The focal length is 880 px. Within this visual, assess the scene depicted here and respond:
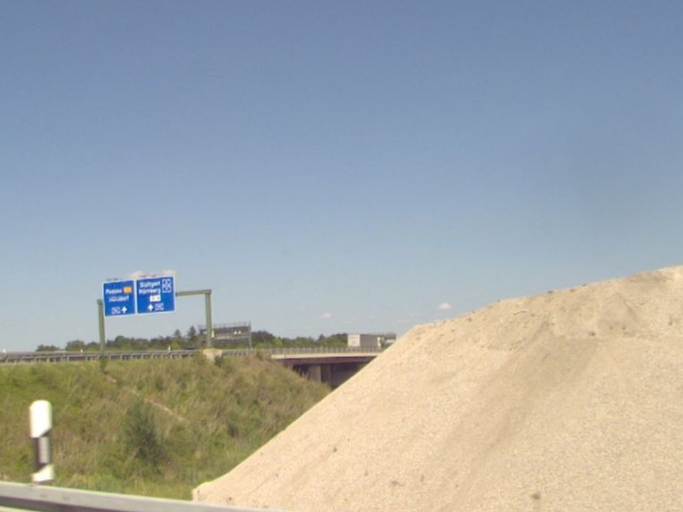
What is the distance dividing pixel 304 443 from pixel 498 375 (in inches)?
350

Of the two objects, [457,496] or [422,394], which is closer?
[457,496]

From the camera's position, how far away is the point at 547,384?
30.0 metres

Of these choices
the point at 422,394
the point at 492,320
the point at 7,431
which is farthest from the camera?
the point at 7,431

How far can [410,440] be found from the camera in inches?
1211

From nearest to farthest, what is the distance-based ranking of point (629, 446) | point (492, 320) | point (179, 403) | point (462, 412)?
point (629, 446)
point (462, 412)
point (492, 320)
point (179, 403)

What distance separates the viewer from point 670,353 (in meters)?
29.3

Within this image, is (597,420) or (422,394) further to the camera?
(422,394)

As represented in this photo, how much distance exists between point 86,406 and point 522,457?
44061 mm

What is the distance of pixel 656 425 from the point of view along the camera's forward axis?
2665cm

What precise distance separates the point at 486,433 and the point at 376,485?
3922 millimetres

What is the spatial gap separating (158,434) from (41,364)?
10.6 m

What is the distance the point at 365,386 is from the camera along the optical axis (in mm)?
38169

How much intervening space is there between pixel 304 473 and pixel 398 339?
11.6 m

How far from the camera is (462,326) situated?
37556 millimetres

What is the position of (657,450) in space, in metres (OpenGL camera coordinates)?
(8.75, -5.32, -25.80)

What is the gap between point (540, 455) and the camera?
2688 cm

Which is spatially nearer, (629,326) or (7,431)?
(629,326)

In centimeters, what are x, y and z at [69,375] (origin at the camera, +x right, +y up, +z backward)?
(-2226, -931, -6958)

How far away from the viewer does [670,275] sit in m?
33.6

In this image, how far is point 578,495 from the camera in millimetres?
24905

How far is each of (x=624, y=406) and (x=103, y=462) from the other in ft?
97.8

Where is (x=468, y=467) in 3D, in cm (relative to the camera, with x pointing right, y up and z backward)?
(391, -636, -2772)
